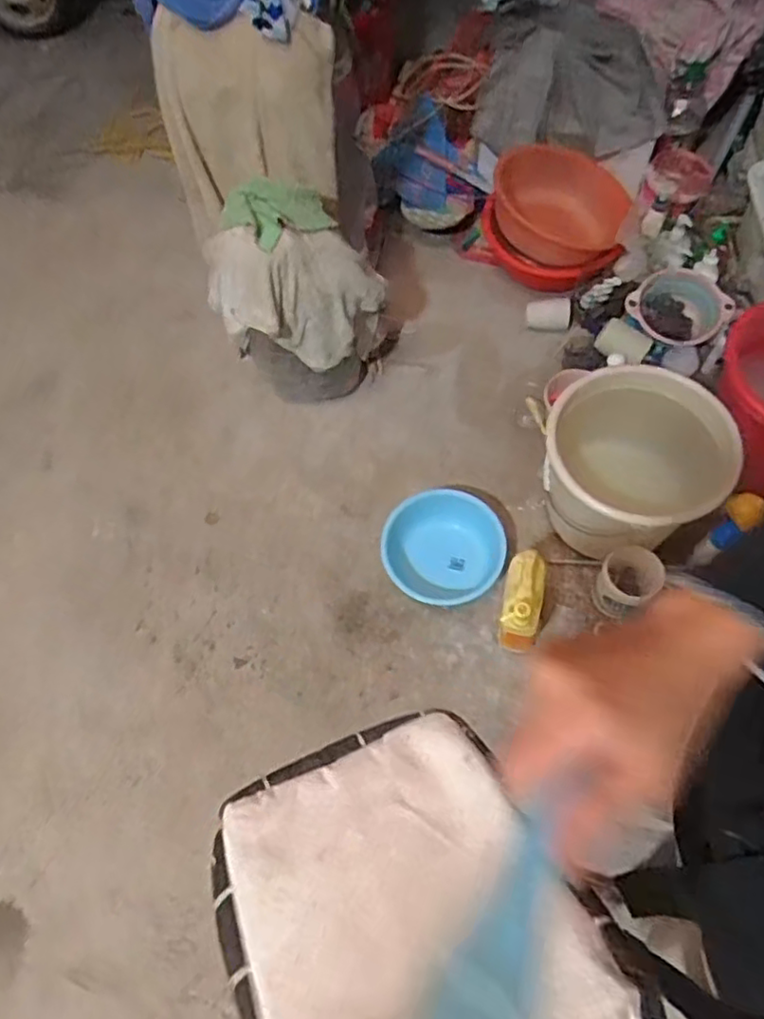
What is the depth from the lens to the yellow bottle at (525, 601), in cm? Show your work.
Edges: (530, 549), (515, 652)
Real span across the view: about 19.8 cm
Span in pixels = sqrt((530 - 515)^2 + (652 - 549)^2) = 104 px
Focal length: about 650 px
Depth = focal length * real span / span in pixels = 650 * 19.8 / 104 = 123.8 cm
